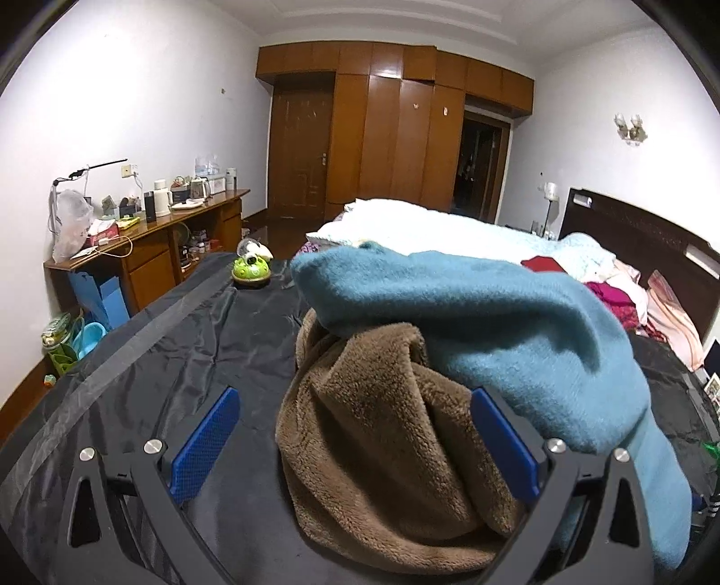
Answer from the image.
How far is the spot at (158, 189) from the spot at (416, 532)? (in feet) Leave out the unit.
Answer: 6.3
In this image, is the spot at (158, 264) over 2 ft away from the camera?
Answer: yes
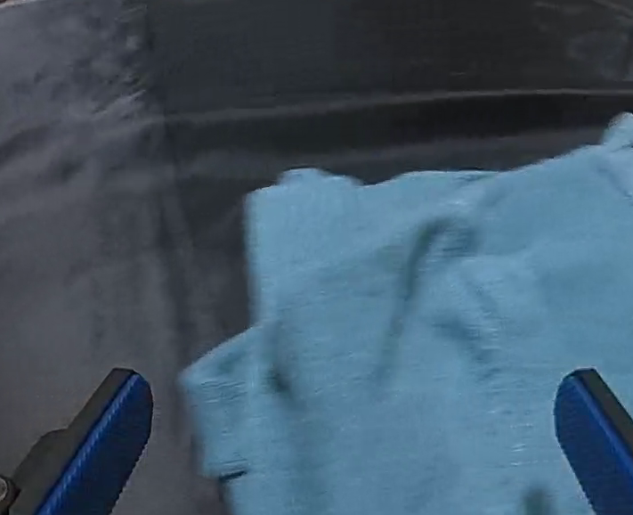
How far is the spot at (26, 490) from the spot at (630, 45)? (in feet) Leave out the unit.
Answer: 1.8
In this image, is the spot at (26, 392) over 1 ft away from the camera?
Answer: no
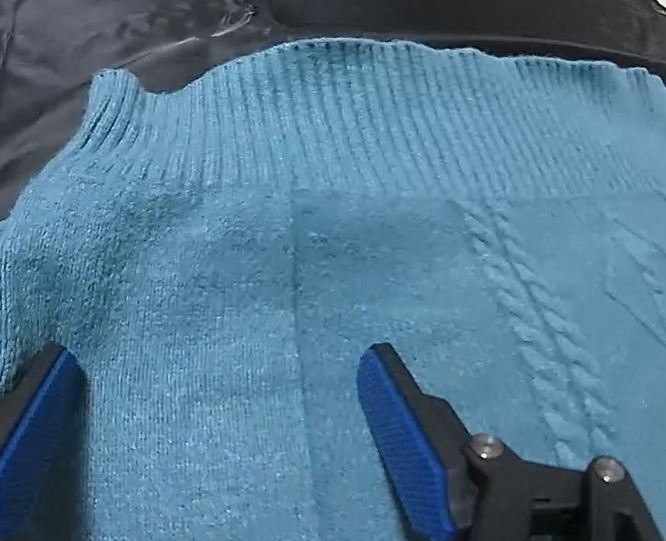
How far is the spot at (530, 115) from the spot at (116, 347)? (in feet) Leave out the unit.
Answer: 0.6
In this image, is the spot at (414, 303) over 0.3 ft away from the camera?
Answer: yes
